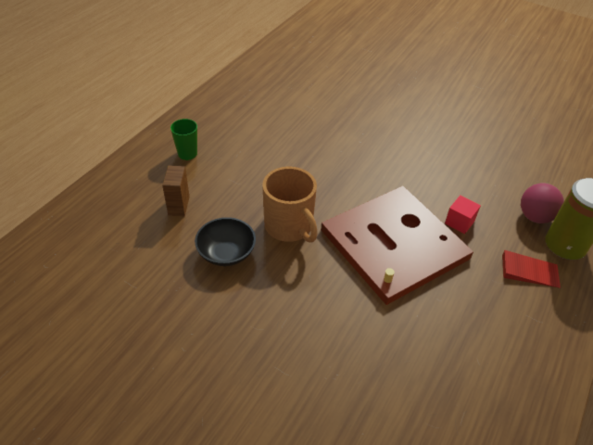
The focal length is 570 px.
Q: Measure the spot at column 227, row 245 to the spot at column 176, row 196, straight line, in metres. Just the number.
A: 0.114
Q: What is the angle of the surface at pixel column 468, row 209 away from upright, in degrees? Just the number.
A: 89
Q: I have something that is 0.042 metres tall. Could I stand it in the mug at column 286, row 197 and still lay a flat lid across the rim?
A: Yes
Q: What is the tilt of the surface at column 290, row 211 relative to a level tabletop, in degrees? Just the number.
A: 89
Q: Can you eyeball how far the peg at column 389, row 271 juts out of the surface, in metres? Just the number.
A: 0.019
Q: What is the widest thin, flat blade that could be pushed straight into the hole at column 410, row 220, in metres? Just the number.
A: 0.032
